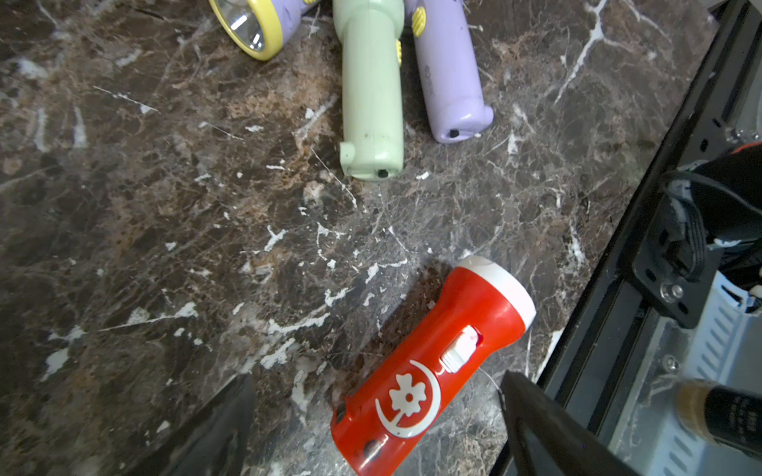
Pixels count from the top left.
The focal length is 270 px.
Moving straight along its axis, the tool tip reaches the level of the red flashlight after 4.0 centimeters.
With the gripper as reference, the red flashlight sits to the right.
